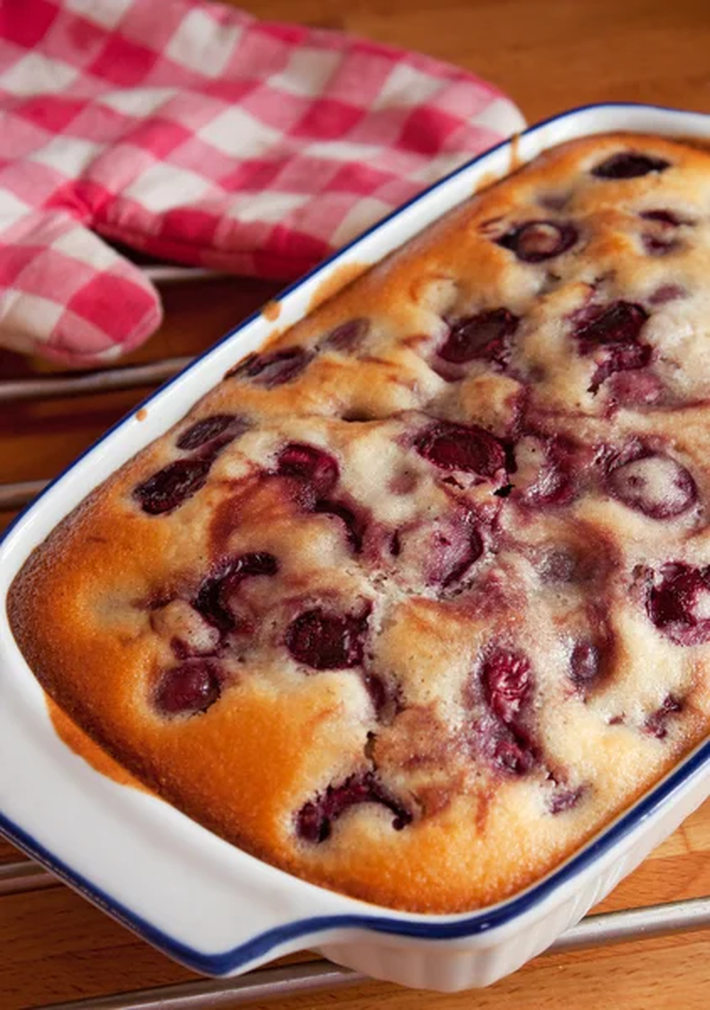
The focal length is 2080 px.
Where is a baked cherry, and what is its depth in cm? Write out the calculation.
Position in the image: (342, 802)
Edges: (296, 820), (391, 795)
Span in the image = √((391 - 296)² + (820 - 795)²) = 98 px
Actual span ≈ 2.3 cm
Depth = focal length × actual span / span in the image = 2080 × 2.3 / 98 = 48.8 cm
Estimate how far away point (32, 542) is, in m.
0.543
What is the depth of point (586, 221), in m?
0.610
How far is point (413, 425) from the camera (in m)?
0.555
